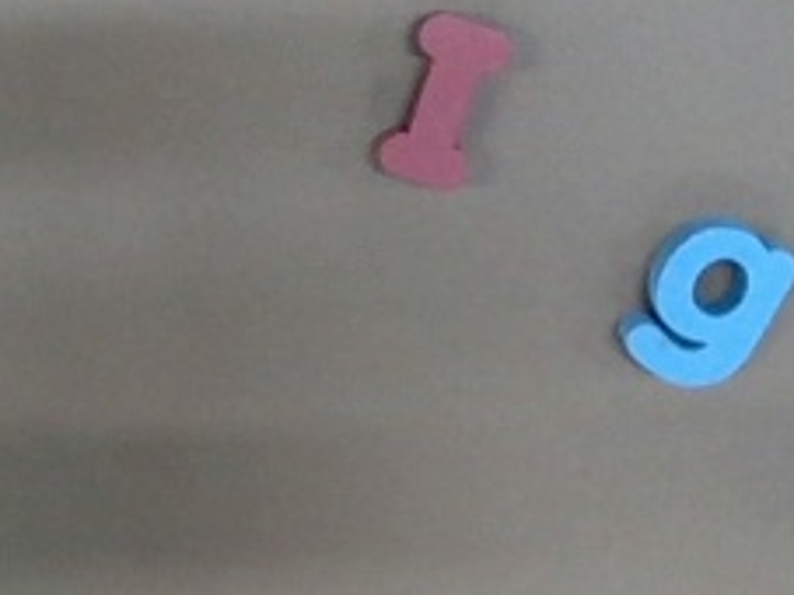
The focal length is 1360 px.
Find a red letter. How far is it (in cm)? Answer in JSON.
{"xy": [445, 96], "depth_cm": 24.9}
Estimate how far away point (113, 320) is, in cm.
27.2
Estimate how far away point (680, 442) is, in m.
0.272
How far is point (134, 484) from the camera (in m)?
0.281
